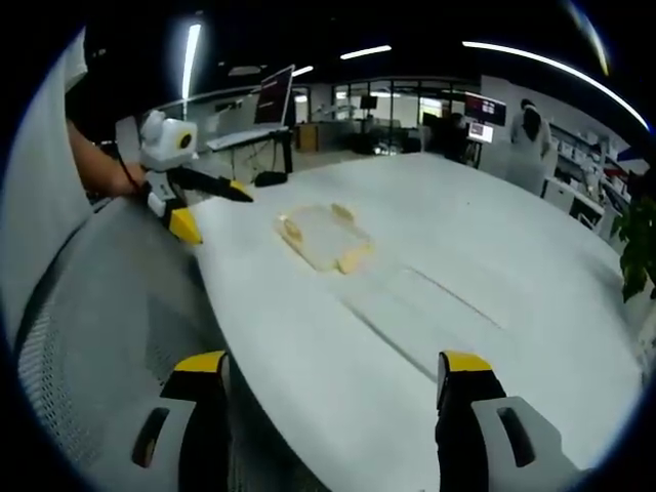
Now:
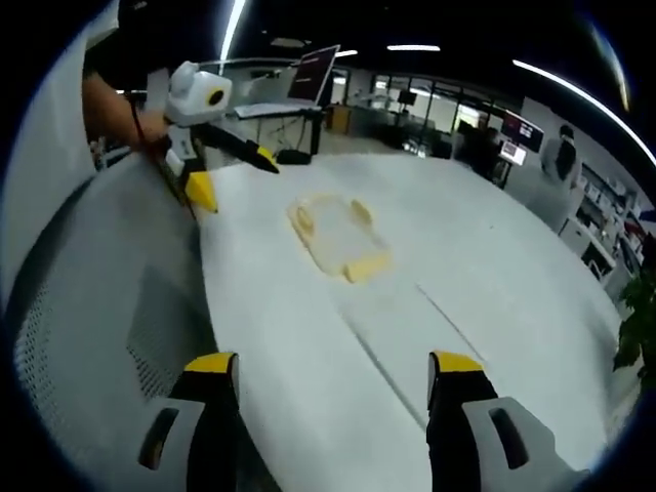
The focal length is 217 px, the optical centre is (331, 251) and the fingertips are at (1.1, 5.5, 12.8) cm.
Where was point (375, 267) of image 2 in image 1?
[364, 257]
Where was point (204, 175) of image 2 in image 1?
[185, 211]
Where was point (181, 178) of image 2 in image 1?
[165, 218]
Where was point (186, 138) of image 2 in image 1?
[163, 182]
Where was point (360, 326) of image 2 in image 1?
[359, 308]
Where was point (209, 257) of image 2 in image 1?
[208, 280]
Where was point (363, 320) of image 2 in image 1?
[361, 303]
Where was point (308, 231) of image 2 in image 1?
[296, 238]
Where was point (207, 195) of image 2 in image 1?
[190, 229]
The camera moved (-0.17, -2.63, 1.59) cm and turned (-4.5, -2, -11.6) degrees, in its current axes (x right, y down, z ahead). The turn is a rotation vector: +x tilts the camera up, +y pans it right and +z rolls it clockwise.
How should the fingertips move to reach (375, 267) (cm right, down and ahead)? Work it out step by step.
In image 1: (364, 257)
Lens distortion: small
Corrected for the turn = (364, 257) rotated by (4.5, 2, 11.6) degrees = (372, 247)
Disparity in y = 247 - 267 = -20 px
Pixels from centre = 247 - 251 = -4 px
Depth = (focal length * move down - pixels from centre * move ahead) / disparity = (217 * (-2.63) - (-4) * 1.59) / (-20) = (-570.71 - (-6.36)) / (-20) = -564.35 / (-20) = 28.2 cm
Right of the camera = (x - centre x) * depth / focal length = (375 - 331) * 28.2 / 217 = 5.7 cm
Down from the camera = (y - centre y) * depth / focal length = (267 - 251) * 28.2 / 217 = 2.1 cm
From the fingertips = (right, down, depth) - fingertips = (5.7, 2.1, 28.2) - (1.1, 5.5, 12.8) = (4.6, -3.4, 15.4) cm
Is that point where the fingertips would close? no
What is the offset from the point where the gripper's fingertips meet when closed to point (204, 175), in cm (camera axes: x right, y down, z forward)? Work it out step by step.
In image 1: (185, 211)
Lens distortion: too large to triangulate
Depth ≈ 19.0 cm
Right of the camera ≈ -13.3 cm
Down from the camera ≈ -8.0 cm
From the fingertips = (right, down, depth) - fingertips = (-13.3, -8.0, 19.0) - (1.1, 5.5, 12.8) = (-14.4, -13.5, 6.2) cm
Is that point where the fingertips would close? no
